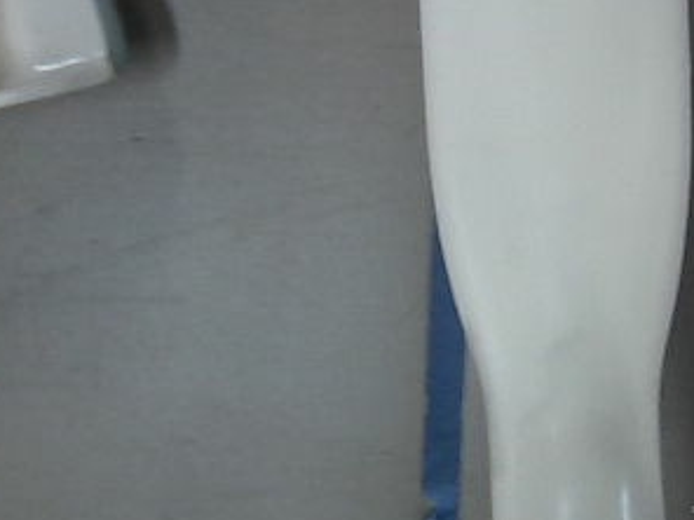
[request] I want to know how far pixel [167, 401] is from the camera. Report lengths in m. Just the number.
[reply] 0.29
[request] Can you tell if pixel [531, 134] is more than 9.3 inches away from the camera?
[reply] Nope.
